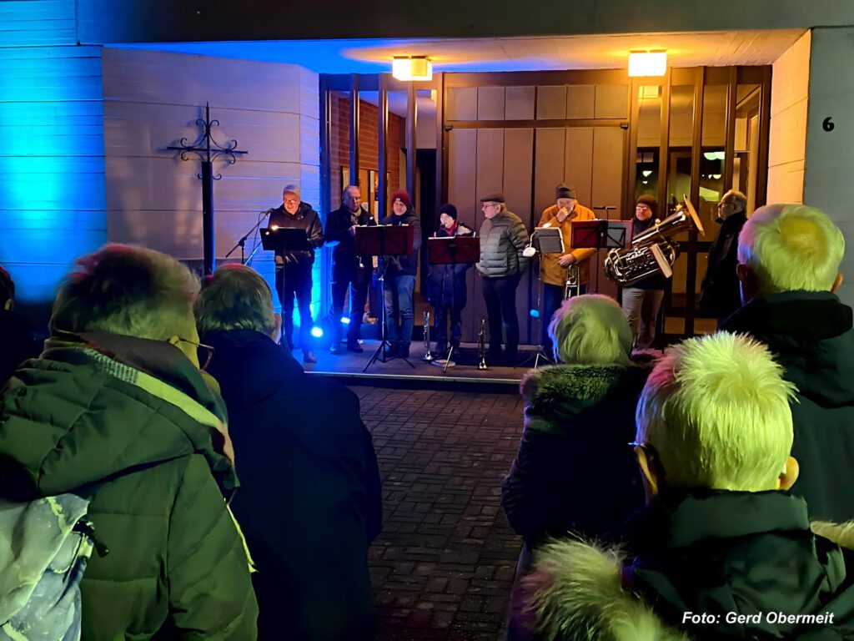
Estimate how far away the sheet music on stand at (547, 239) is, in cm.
968.0
